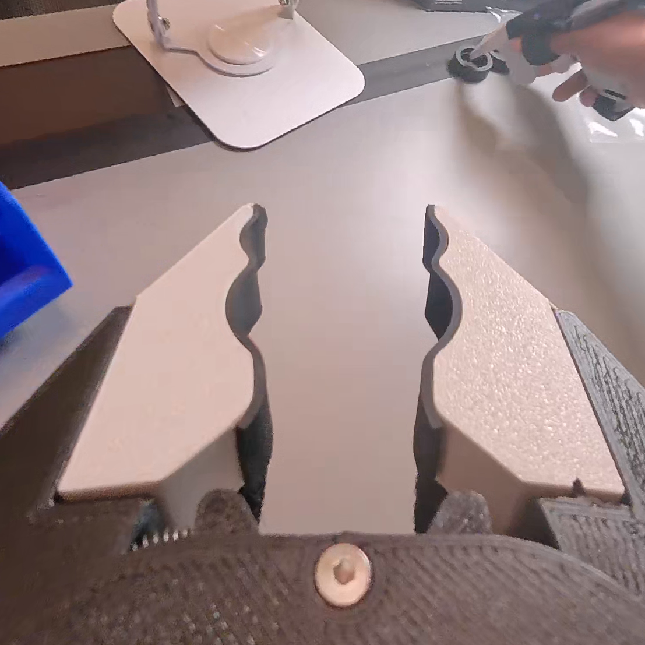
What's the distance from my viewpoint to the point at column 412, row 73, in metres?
0.46m.
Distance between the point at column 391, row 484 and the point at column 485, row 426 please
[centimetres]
26cm.
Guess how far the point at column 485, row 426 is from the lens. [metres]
0.07m.
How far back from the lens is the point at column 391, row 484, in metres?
0.32m.
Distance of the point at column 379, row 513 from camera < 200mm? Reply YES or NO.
NO.
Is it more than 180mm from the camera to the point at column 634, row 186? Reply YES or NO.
YES.
